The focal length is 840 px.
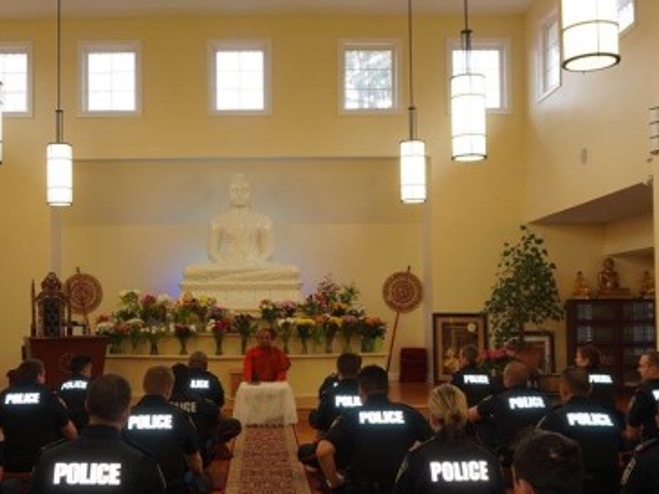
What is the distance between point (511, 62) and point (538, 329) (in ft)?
14.6

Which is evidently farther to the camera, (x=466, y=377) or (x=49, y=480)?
(x=466, y=377)

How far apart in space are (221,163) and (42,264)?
3481 millimetres

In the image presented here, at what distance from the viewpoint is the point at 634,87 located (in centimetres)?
1012

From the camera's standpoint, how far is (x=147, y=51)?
13982 mm

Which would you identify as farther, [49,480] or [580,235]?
[580,235]

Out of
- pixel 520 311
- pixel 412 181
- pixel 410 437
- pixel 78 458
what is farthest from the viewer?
pixel 520 311

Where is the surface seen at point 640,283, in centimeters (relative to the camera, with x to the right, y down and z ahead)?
(488, 61, 1367)

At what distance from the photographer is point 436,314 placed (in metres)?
14.0

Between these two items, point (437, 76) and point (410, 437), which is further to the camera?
point (437, 76)

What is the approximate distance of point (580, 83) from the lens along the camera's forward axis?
1191cm

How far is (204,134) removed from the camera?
13948mm

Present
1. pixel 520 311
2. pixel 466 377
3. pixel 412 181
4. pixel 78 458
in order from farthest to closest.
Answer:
1. pixel 520 311
2. pixel 412 181
3. pixel 466 377
4. pixel 78 458

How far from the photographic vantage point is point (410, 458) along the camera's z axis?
11.4 feet

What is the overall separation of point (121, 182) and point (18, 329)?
3.03 metres

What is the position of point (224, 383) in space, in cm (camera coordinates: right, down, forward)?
(-150, 195, 1179)

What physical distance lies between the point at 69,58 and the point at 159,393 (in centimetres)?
1062

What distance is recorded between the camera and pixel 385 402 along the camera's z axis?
4546mm

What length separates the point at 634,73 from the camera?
10152 millimetres

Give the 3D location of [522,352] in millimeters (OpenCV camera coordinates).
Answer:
(1635, 907, 7239)

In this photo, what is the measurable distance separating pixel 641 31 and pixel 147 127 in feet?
24.9

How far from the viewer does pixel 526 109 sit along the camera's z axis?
14.3m

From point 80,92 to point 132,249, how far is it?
278 centimetres
